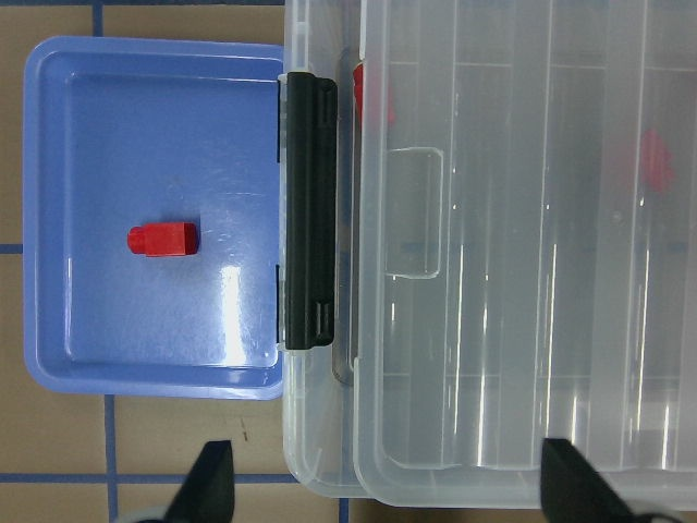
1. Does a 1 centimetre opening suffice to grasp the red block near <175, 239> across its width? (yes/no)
No
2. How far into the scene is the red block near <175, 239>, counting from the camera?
46.6 centimetres
